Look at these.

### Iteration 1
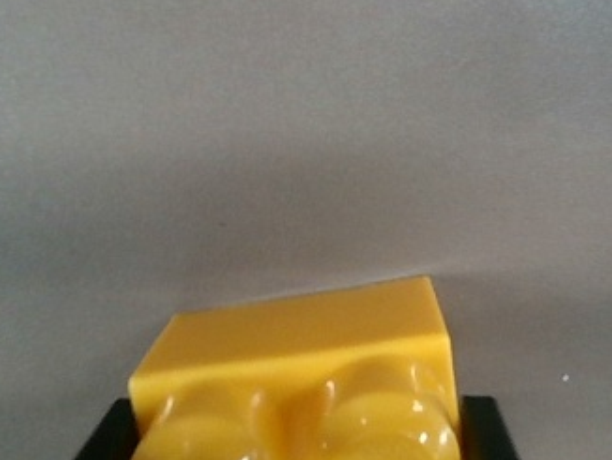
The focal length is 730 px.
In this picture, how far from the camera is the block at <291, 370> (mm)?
Around 141 millimetres

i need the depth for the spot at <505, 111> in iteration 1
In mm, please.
Around 163 millimetres

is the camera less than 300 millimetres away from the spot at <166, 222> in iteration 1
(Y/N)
Y


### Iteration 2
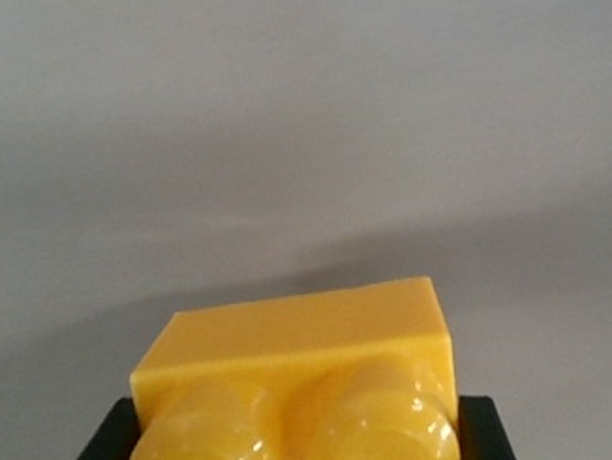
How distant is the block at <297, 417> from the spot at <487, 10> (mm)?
Around 127 millimetres

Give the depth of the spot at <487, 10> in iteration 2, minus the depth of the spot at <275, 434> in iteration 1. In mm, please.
62 millimetres

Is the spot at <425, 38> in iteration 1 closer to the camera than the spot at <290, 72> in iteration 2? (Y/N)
Y

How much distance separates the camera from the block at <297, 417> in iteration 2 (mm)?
Around 143 millimetres

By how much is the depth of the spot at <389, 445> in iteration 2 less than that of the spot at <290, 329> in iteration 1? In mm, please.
29 millimetres

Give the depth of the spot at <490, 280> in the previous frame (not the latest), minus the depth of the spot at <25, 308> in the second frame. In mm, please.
-55 millimetres

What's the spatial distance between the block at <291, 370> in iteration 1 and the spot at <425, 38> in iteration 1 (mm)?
Around 78 millimetres

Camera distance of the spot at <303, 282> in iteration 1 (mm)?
Around 174 millimetres

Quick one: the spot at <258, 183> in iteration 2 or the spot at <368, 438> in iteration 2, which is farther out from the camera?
The spot at <258, 183> in iteration 2

